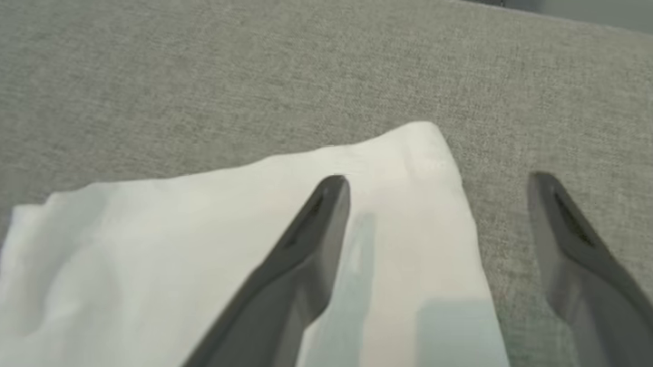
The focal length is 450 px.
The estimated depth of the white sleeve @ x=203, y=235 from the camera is 151 mm.
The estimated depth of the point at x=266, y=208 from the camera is 152 mm.
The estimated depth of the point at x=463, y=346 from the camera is 124 mm.
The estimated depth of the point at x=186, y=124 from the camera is 173 mm.
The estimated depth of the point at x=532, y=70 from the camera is 167 mm.
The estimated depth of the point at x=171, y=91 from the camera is 182 mm.
